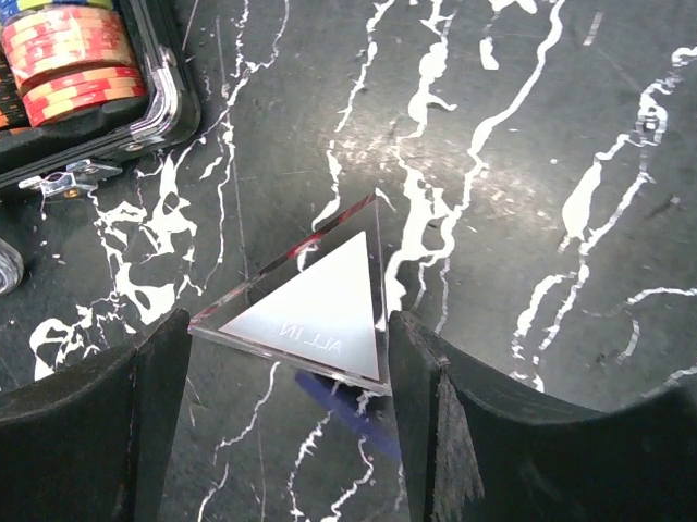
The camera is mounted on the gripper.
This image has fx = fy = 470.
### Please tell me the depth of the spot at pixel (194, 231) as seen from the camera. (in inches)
7.5

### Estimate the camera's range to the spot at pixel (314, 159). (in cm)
18.4

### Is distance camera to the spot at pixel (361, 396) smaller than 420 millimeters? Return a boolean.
True

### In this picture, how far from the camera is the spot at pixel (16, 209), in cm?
19.3

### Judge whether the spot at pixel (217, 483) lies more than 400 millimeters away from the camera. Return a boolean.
False

